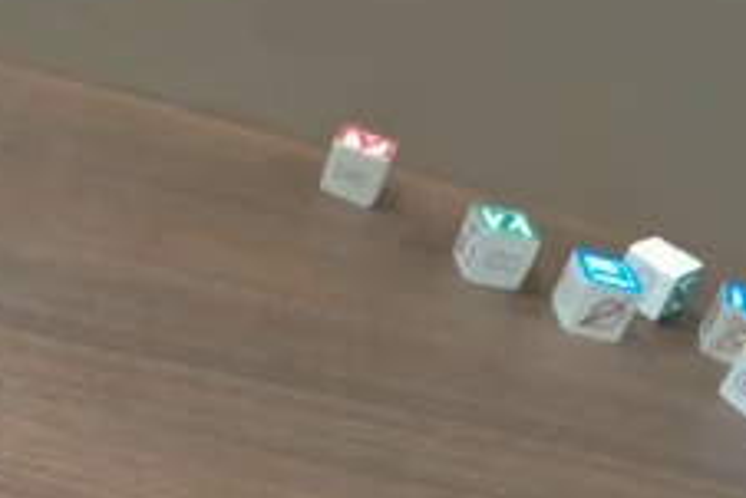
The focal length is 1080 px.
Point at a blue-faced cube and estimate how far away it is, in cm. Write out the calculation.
Position in the image: (599, 285)
Opposite edges: (578, 335), (614, 254)
Span in the image = √((614 − 578)² + (335 − 254)²) = 89 px
Actual span ≈ 4.3 cm
Distance = focal length × actual span ÷ span in the image = 1080 × 4.3 ÷ 89 = 52.2 cm
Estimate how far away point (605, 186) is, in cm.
63.7
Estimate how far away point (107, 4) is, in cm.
59.8
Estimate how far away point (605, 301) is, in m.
0.509
